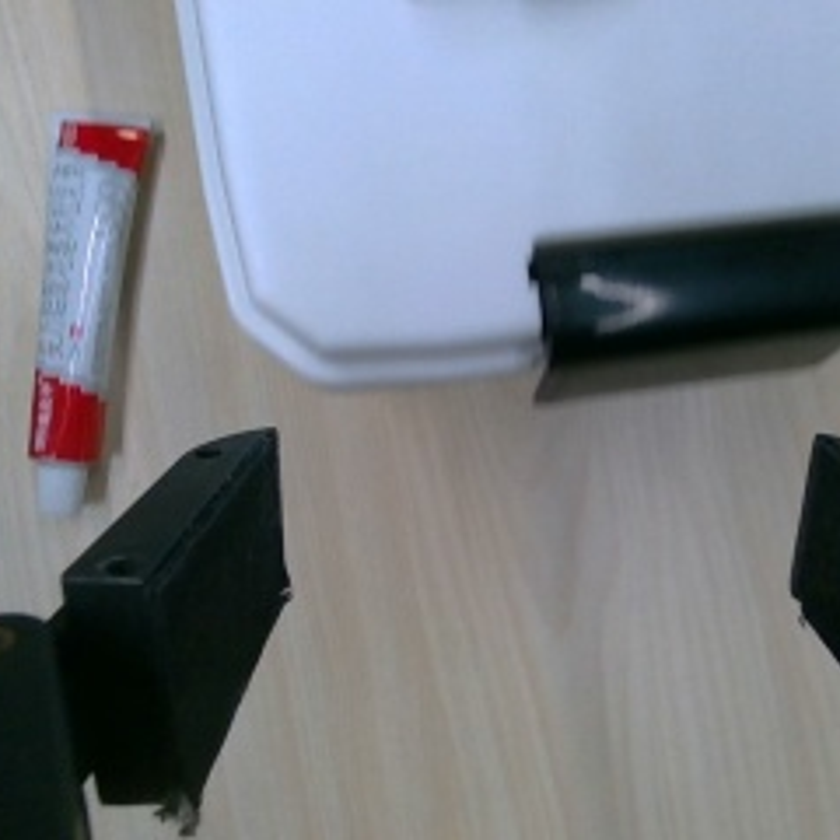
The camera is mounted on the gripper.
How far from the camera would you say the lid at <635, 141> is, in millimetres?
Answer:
138 millimetres
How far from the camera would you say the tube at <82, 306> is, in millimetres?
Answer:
245 millimetres
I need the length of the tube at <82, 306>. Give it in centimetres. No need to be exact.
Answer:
13 centimetres
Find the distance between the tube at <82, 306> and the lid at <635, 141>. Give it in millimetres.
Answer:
189 millimetres
